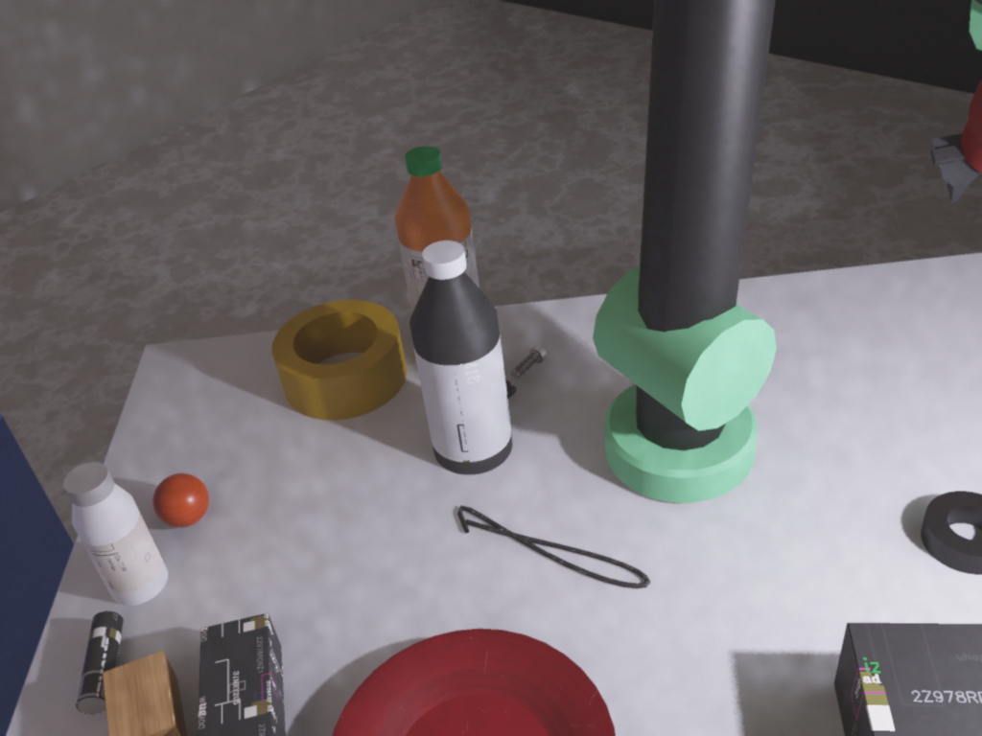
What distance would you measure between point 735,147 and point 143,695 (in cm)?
50.5

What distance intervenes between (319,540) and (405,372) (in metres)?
0.196

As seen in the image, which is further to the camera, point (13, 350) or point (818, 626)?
point (13, 350)

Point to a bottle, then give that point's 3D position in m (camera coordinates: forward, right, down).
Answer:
[460, 365], at (0.727, -0.022, -0.002)

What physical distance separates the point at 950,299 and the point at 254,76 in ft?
9.548

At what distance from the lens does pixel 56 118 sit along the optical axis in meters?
2.902

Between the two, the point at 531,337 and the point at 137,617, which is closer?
the point at 137,617

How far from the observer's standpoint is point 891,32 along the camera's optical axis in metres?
2.906

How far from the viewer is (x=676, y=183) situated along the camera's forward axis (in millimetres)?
616

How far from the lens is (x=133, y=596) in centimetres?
72.5

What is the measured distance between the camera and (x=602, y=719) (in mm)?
601

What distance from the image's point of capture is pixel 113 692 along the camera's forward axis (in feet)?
2.086

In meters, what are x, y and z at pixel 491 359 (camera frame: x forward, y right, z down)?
(0.740, 0.000, -0.006)

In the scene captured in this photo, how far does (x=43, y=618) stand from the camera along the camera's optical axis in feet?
3.570

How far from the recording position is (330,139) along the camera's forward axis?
303.6 centimetres

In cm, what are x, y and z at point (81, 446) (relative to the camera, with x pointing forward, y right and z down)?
(204.4, -84.4, 16.1)

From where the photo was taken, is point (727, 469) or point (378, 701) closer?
point (378, 701)

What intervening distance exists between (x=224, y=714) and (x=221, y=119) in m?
2.906
